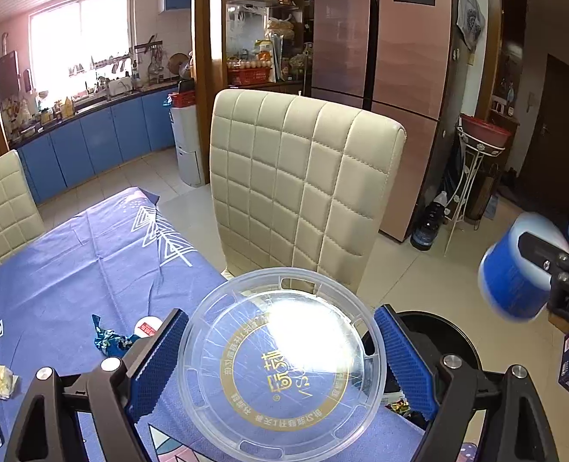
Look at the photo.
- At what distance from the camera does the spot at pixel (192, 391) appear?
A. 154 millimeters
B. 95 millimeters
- B
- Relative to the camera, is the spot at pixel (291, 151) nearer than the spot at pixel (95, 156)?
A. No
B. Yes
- B
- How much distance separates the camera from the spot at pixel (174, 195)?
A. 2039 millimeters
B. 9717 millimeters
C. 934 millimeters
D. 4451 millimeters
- A
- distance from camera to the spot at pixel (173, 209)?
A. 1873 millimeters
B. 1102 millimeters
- A
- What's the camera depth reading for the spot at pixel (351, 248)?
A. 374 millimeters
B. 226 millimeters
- A
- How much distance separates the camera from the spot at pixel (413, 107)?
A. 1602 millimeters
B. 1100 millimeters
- B
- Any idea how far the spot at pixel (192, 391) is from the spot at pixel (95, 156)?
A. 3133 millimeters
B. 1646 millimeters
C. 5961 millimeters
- A
